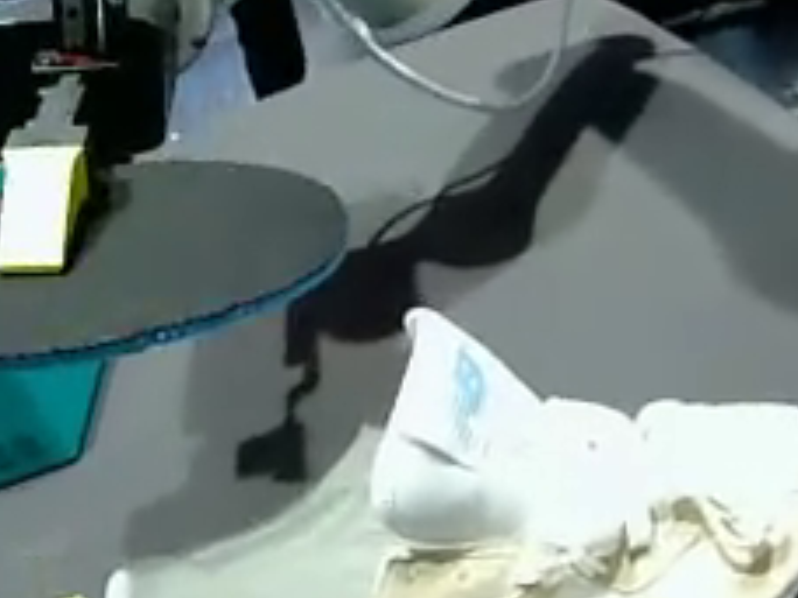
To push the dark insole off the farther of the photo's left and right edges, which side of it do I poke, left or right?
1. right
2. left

2. left

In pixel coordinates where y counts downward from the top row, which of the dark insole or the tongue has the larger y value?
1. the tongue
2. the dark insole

1. the tongue

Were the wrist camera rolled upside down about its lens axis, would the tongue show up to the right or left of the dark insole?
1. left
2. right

1. left

